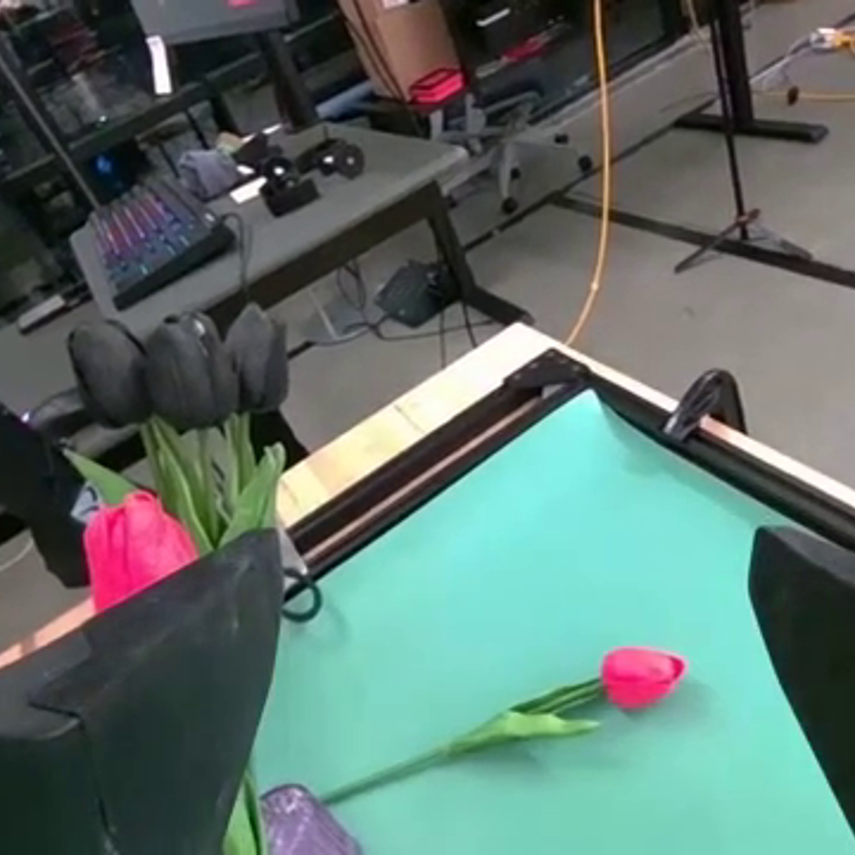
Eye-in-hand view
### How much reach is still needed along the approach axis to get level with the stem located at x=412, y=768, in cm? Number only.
27.2

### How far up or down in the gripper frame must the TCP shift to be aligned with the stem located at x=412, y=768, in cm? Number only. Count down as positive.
+30.6

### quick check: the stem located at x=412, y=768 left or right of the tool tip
left

